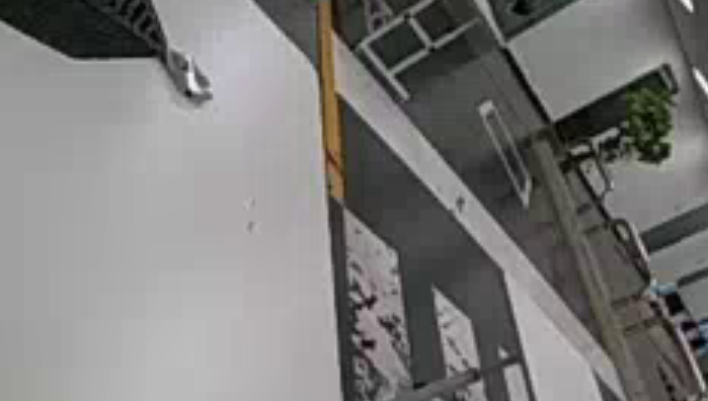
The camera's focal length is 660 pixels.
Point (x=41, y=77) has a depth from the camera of 554 mm.
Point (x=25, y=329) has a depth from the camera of 427 mm.
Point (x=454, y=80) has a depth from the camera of 6004 mm.
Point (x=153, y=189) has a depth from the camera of 598 mm.
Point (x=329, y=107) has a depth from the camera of 3130 mm.
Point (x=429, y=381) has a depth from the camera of 2648 mm.
